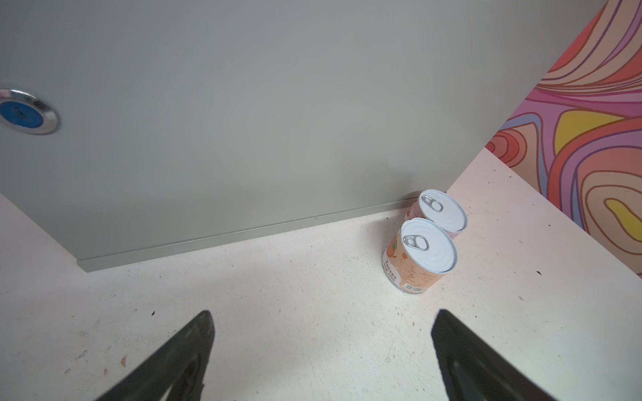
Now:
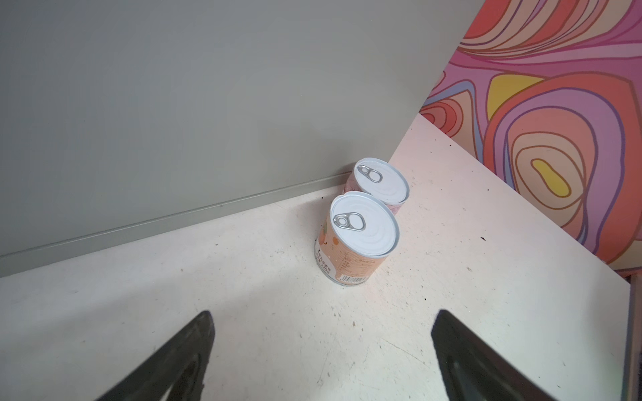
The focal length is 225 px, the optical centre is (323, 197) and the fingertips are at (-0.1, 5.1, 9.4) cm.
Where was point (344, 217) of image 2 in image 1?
[412, 238]
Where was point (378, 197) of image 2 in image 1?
[439, 224]
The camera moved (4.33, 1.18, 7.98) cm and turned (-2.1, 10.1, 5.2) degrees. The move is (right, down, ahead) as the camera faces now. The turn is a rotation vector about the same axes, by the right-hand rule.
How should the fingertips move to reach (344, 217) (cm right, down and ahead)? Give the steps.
Match in image 1: (412, 238)
Lens distortion: small
Corrected for the turn = (412, 238) rotated by (2.1, -10.1, -5.2) degrees = (371, 222)
Disparity in x = 371 - 344 = 27 px
Pixels from centre = 371 - 323 = 48 px
Depth = (focal length × move right - pixels from centre × move ahead) / disparity = (225 × 4.33 - 48 × 7.98) / 27 = (974.25 - 383.04) / 27 = 591.21 / 27 = 21.9 cm
Right of the camera ≈ 2.1 cm
Down from the camera ≈ 1.8 cm
From the fingertips = (right, down, depth) - fingertips = (2.1, 1.8, 21.9) - (-0.1, 5.1, 9.4) = (2.2, -3.3, 12.5) cm
Is that point where the fingertips would close? no
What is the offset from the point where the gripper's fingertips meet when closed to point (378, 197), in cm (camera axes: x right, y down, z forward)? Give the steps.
Match in image 1: (439, 224)
Lens distortion: small
Corrected for the turn = (439, 224) rotated by (2.1, -10.1, -5.2) degrees = (394, 206)
Disparity in x = 394 - 378 = 16 px
Pixels from centre = 394 - 323 = 71 px
Depth = (focal length × move right - pixels from centre × move ahead) / disparity = (225 × 4.33 - 71 × 7.98) / 16 = (974.25 - 566.58) / 16 = 407.67 / 16 = 25.5 cm
Right of the camera = (x - centre x) × depth / focal length = (378 - 323) × 25.5 / 225 = 6.2 cm
Down from the camera = (y - centre y) × depth / focal length = (197 - 197) × 25.5 / 225 = 0.0 cm
From the fingertips = (right, down, depth) - fingertips = (6.2, 0.0, 25.5) - (-0.1, 5.1, 9.4) = (6.3, -5.1, 16.1) cm
Is that point where the fingertips would close? no
